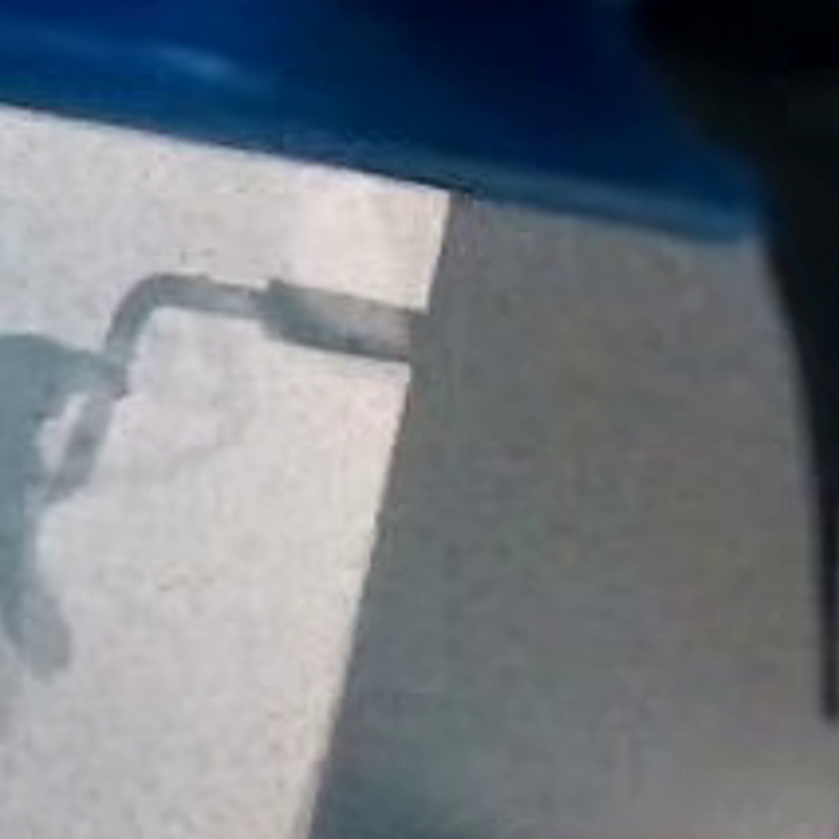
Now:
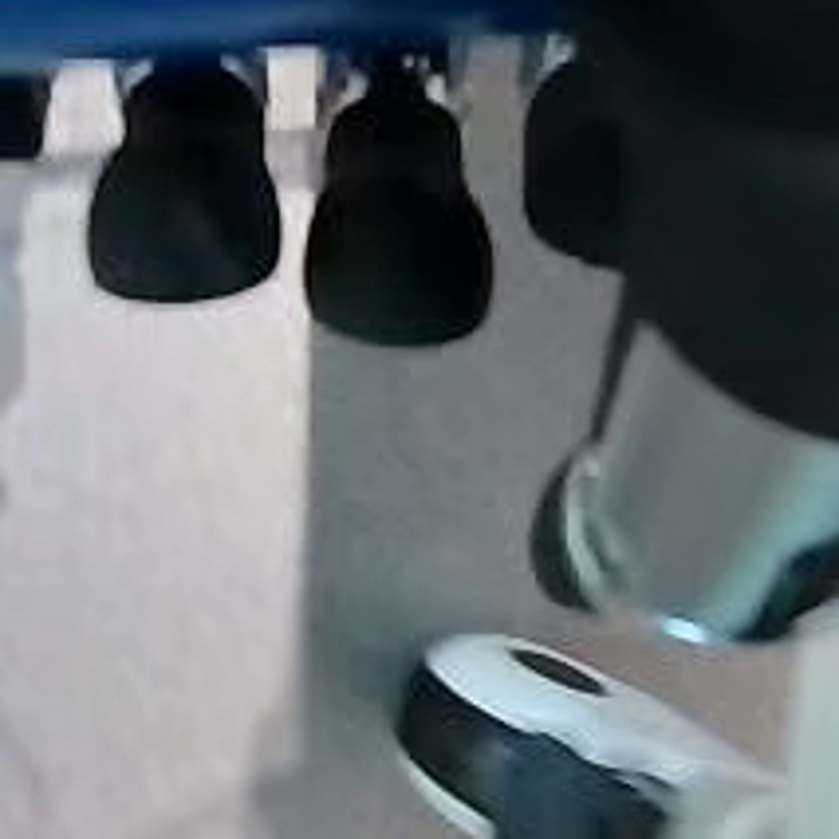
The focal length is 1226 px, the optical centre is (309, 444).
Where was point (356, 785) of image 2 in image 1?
out of view
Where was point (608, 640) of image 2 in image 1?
out of view
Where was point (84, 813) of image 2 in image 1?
out of view
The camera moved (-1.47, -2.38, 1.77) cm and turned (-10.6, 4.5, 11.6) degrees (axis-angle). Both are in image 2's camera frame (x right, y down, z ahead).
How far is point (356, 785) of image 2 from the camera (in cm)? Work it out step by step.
Same point in image 1: out of view, so can't triangulate
Depth ~ 54.0 cm
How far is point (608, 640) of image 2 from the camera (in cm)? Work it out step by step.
Same point in image 1: out of view, so can't triangulate
Depth ~ 56.6 cm
